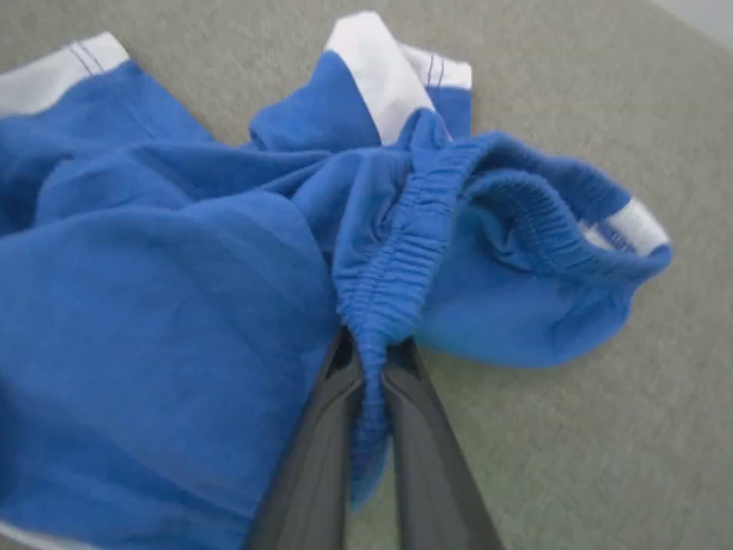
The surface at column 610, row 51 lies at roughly 21.9 cm from the camera.
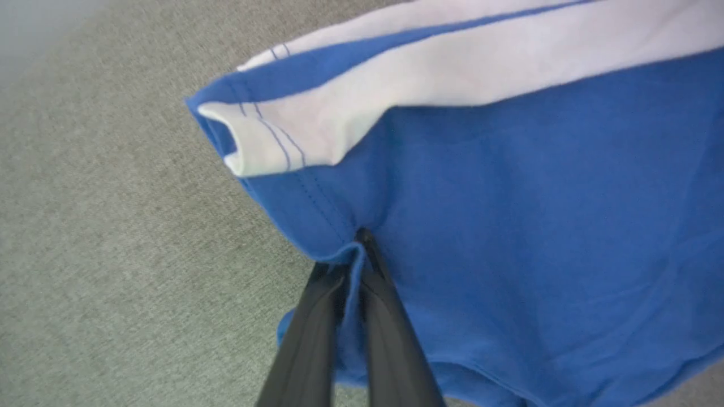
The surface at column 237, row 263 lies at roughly 12.4 cm from the camera.
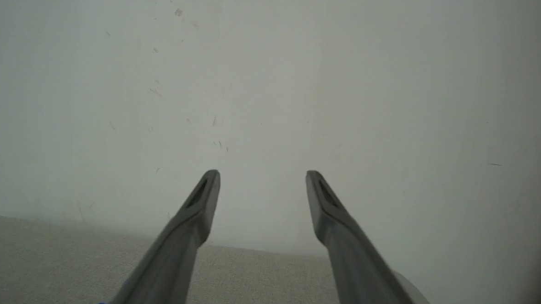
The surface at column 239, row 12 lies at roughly 46.2 cm from the camera.
